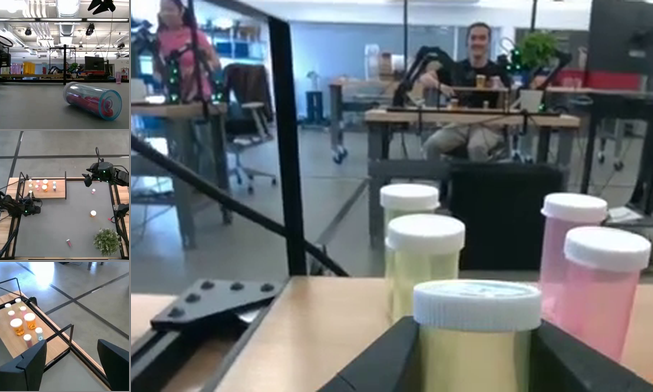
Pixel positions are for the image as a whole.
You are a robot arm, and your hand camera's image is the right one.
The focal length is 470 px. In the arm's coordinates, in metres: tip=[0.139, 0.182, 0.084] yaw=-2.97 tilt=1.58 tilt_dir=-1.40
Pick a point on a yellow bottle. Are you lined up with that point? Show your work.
Yellow bottle: at (474, 387)
Spot straight below the gripper: (472, 337)
Gap right in the image ≈ -0.001 m
Gap up in the image ≈ -0.017 m
Image right, in the arm's axes = (cos(yaw), sin(yaw)) = (cos(-2.97), sin(-2.97)) = (-0.985, -0.171)
Image up, in the arm's axes = (-sin(yaw), cos(yaw)) = (0.171, -0.985)
Move = gap right * image right + gap up * image up = -0.001 * (-0.985, -0.171) + (-0.017) * (0.171, -0.985) = (-0.002, 0.017) m
New position = tip + move = (0.139, 0.182) + (-0.002, 0.017) = (0.137, 0.199) m
Length of the move = sqrt((-0.002)^2 + 0.017^2) = 0.017 m
Lined up (within 0.02 m)? 0.017 < 0.02, so yes
